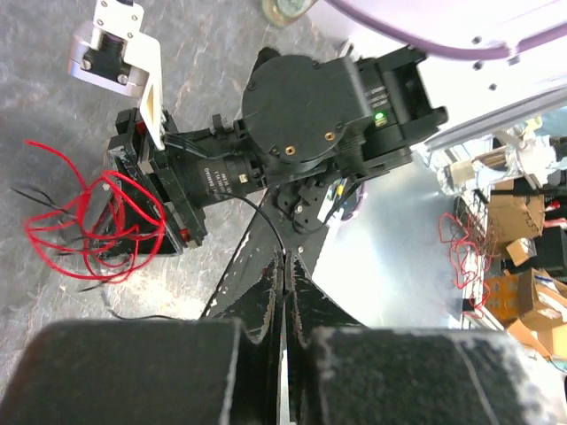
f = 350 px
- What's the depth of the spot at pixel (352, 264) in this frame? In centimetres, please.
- 53cm
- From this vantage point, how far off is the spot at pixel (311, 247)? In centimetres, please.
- 48cm
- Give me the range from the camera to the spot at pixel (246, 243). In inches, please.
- 16in
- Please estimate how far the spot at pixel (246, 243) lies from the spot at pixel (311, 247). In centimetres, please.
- 10cm
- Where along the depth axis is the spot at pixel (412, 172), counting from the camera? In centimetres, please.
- 71cm
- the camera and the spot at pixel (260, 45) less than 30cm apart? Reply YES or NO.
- NO
